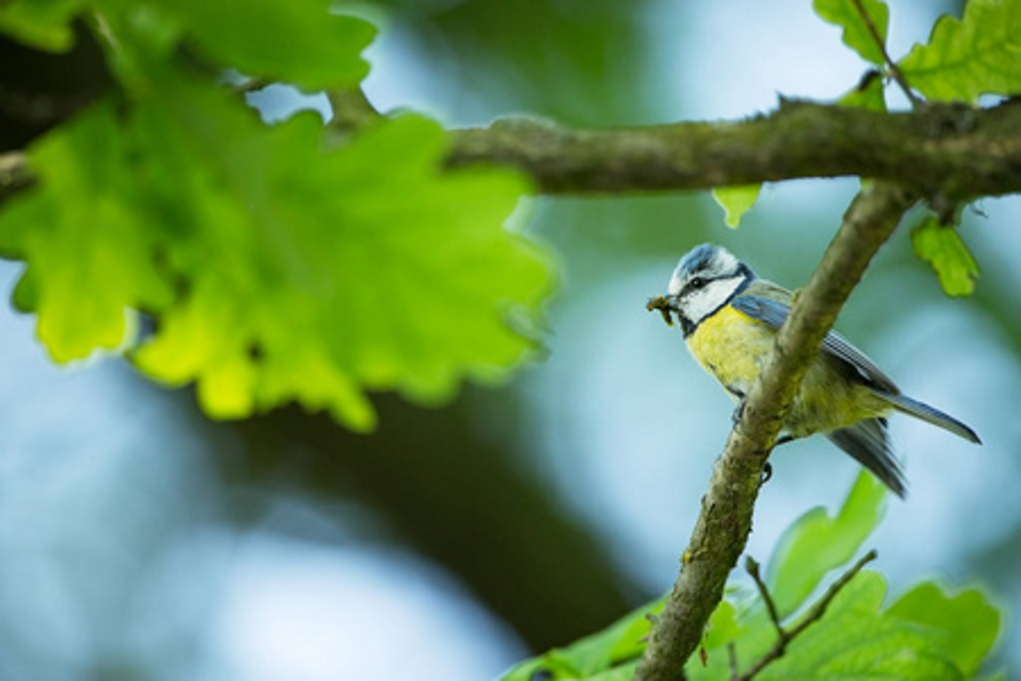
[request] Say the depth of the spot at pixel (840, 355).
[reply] The spot at pixel (840, 355) sits about 69.4 centimetres away.
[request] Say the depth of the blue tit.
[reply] The blue tit sits about 69.2 centimetres away.
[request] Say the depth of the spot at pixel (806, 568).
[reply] The spot at pixel (806, 568) sits about 53.9 centimetres away.
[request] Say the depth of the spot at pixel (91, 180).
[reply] The spot at pixel (91, 180) sits about 37.9 centimetres away.
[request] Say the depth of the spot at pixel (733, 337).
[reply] The spot at pixel (733, 337) sits about 71.9 centimetres away.
